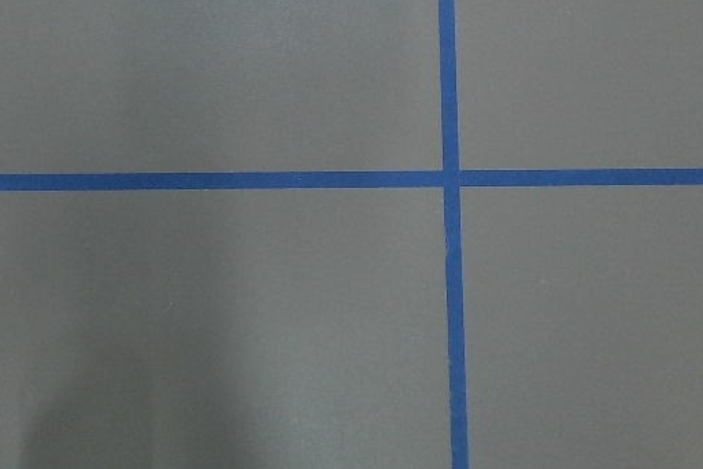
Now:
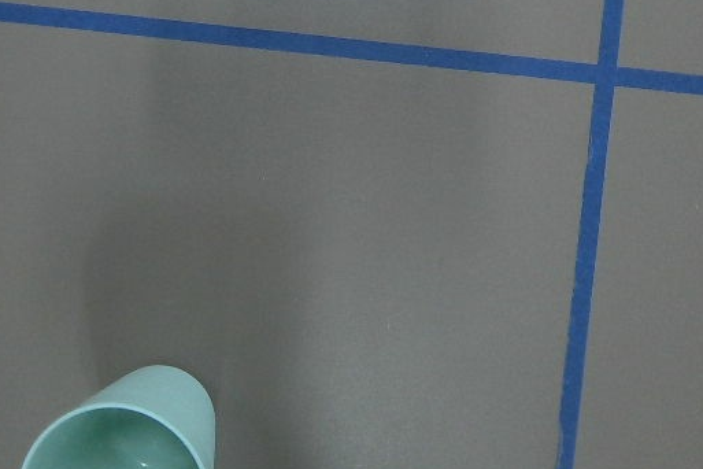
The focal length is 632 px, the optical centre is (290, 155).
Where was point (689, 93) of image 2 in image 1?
[522, 186]
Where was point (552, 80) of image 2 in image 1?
[408, 188]
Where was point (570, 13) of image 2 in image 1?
[415, 130]
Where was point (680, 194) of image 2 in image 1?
[526, 271]
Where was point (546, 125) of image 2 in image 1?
[407, 227]
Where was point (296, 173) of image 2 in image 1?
[199, 295]
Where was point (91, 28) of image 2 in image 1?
[4, 188]
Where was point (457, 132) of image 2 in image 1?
[333, 242]
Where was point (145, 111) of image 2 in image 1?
[60, 257]
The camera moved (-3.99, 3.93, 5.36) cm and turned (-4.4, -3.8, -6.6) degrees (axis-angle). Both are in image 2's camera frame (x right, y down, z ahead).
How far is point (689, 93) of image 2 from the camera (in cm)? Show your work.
Match in image 1: (522, 186)
Lens distortion: small
With the camera's turn undone = (522, 186) rotated by (4.4, 3.8, 6.6) degrees = (568, 167)
Parallax in x = 568 - 689 = -121 px
Pixels from centre = 568 - 290 = 278 px
Depth = (focal length * move right - pixels from centre * move ahead) / parallax = (632 * (-3.99) - 278 * 5.36) / (-121) = (-2521.68 - 1490.08) / (-121) = -4011.76 / (-121) = 33.2 cm
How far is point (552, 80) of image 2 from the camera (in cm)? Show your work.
Match in image 1: (408, 188)
Lens distortion: small
With the camera's turn undone = (408, 188) rotated by (4.4, 3.8, 6.6) degrees = (450, 156)
Parallax in x = 450 - 552 = -102 px
Pixels from centre = 450 - 290 = 160 px
Depth = (focal length * move right - pixels from centre * move ahead) / parallax = (632 * (-3.99) - 160 * 5.36) / (-102) = (-2521.68 - 857.6) / (-102) = -3379.28 / (-102) = 33.1 cm
